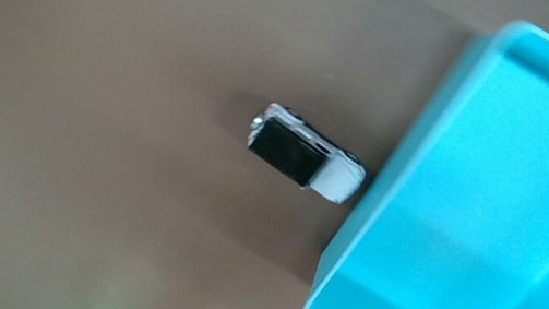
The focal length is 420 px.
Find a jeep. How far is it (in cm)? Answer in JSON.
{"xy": [305, 155], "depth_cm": 41.0}
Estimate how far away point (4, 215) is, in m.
0.58
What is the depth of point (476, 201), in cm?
44.9
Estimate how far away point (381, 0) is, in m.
0.40
